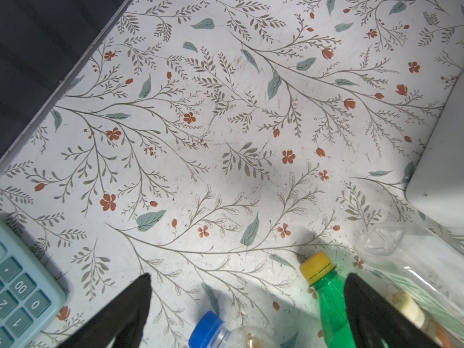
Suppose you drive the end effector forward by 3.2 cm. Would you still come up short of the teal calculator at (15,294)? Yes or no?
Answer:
Yes
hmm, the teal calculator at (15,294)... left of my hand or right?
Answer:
Left
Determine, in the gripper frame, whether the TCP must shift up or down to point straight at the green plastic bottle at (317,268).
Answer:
Down
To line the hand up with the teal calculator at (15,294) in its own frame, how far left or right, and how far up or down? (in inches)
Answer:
Left by 8.2 in, then down by 3.3 in
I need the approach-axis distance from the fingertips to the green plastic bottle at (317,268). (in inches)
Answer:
2.4 in
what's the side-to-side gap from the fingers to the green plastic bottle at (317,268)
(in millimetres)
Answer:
Right by 65 mm
